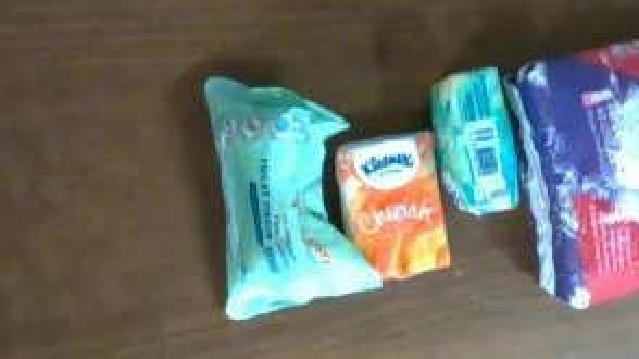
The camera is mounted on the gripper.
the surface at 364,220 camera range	38.1 centimeters
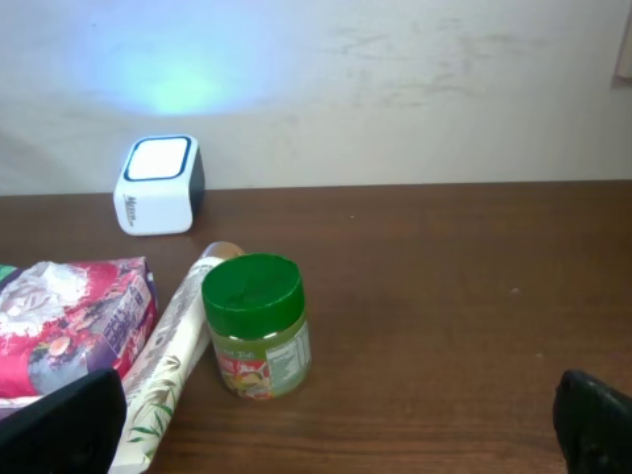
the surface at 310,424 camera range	28.2 centimeters
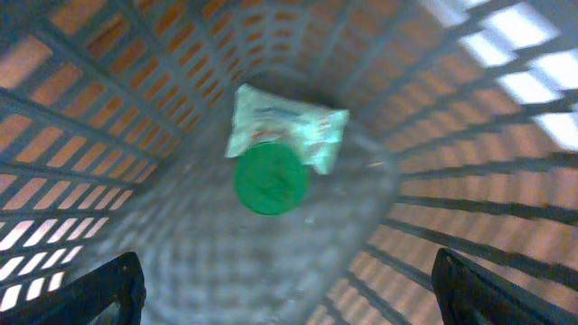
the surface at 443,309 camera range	8.9 centimeters
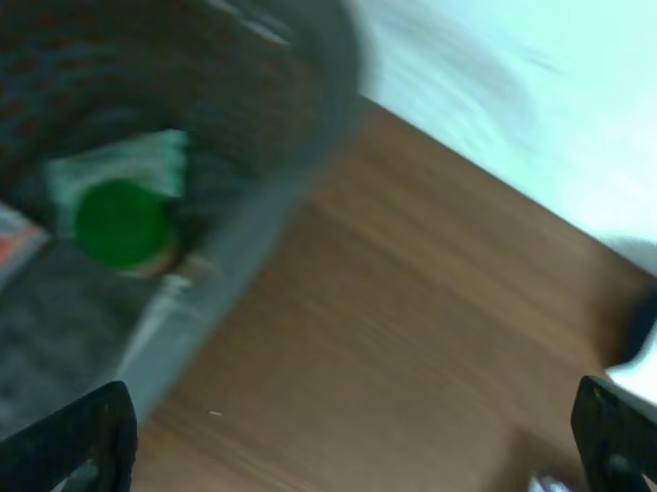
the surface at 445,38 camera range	40.4 centimeters
